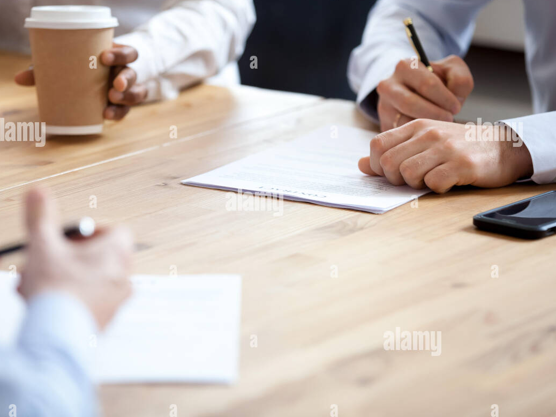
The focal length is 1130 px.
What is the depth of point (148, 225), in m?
0.939
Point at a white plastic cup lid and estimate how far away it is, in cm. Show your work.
Position in the image: (70, 17)
Opposite edges: (24, 20), (115, 17)
Span in the image = sqrt((115 - 24)^2 + (20 - 17)^2) = 91 px
True span: about 9.0 cm
Distance from the camera = focal length * true span / span in the image = 1130 * 9.0 / 91 = 111.8 cm
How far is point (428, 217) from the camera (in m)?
0.962
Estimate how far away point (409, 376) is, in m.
0.731
